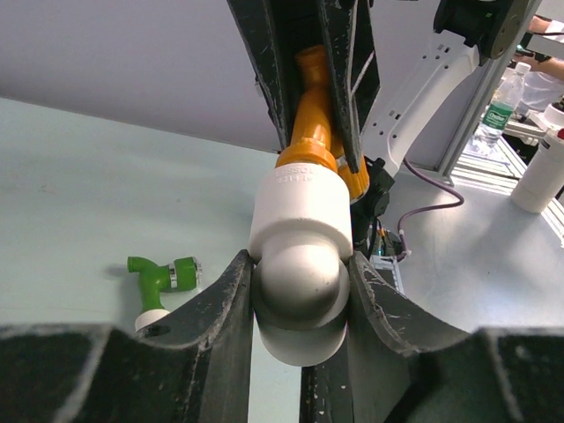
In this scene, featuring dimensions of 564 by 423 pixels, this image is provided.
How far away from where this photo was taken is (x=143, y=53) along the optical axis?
762 mm

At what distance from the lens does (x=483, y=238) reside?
0.673 m

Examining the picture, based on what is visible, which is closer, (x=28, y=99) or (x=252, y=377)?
(x=252, y=377)

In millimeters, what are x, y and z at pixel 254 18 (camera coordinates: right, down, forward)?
(-13, -95, 187)

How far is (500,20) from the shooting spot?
1.404 ft

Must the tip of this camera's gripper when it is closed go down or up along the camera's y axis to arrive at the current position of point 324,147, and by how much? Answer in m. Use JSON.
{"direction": "up", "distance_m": 0.045}

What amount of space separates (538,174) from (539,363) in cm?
87.7

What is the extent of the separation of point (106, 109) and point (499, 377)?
3.037ft

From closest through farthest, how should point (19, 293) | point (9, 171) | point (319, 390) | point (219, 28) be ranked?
point (319, 390), point (19, 293), point (9, 171), point (219, 28)

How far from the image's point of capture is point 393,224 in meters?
0.659

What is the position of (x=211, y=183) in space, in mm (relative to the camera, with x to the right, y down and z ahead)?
(-119, -48, 662)

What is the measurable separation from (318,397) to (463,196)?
574mm

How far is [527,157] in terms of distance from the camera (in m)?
1.209

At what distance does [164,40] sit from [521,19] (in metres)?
0.609

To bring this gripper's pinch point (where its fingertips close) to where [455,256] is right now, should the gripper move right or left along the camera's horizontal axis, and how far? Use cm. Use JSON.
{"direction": "right", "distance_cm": 28.4}

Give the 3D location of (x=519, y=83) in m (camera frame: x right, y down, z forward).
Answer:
(0.657, -0.355, 0.993)

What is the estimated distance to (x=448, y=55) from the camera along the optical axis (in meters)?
0.459

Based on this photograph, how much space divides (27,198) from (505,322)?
27.59 inches

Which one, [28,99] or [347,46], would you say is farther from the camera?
[28,99]

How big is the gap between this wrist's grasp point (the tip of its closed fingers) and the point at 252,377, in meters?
0.299

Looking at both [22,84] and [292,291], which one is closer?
[292,291]

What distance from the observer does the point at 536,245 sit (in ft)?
2.253

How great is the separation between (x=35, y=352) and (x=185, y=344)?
0.032 meters

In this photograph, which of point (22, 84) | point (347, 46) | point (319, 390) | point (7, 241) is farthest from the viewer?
point (22, 84)

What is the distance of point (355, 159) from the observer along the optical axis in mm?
180

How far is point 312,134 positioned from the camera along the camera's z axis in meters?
0.166

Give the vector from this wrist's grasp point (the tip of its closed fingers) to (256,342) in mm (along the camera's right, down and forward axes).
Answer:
(-38, 130, 283)
